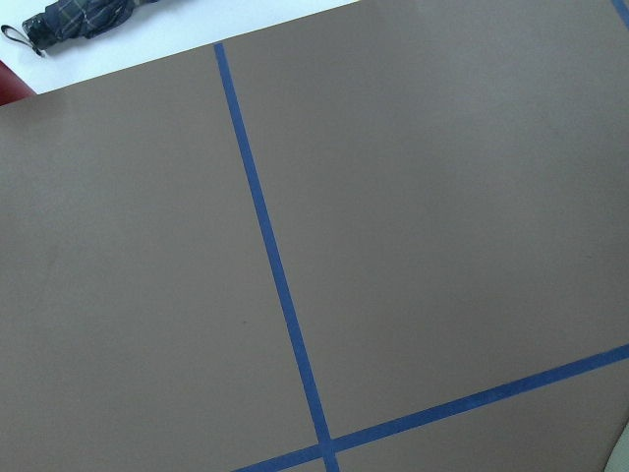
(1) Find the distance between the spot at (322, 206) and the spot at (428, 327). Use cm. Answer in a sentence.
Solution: My estimate is 14.3 centimeters.
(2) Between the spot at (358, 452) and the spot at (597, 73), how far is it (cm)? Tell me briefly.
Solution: roughly 42.7 centimeters
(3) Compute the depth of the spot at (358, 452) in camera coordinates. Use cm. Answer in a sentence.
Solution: Its depth is about 35.5 centimeters.
